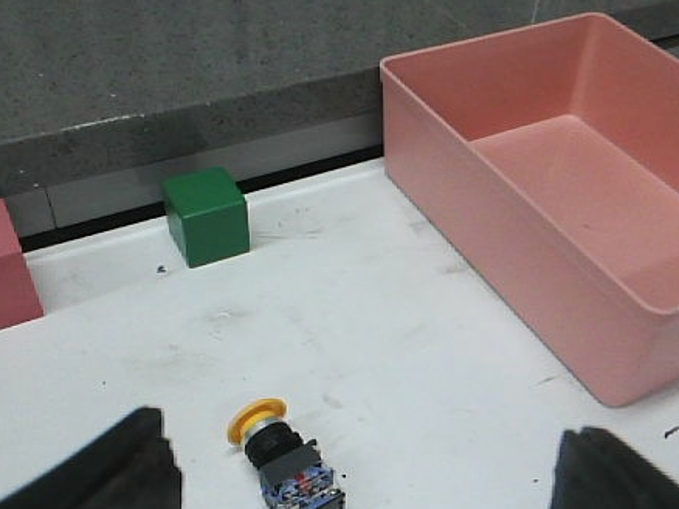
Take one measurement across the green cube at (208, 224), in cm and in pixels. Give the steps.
True size: about 6.5 cm
Endpoints: (198, 173), (216, 259)
Apparent size = sqrt((216 - 198)^2 + (259 - 173)^2) = 88 px
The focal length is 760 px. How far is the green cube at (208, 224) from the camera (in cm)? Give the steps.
Depth = focal length * true size / apparent size = 760 * 6.5 / 88 = 56.1 cm
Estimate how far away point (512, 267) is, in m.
0.53
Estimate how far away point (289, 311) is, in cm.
54.0
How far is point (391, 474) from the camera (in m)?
0.45
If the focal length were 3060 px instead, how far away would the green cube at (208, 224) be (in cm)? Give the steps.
Depth = focal length * true size / apparent size = 3060 * 6.5 / 88 = 226.0 cm
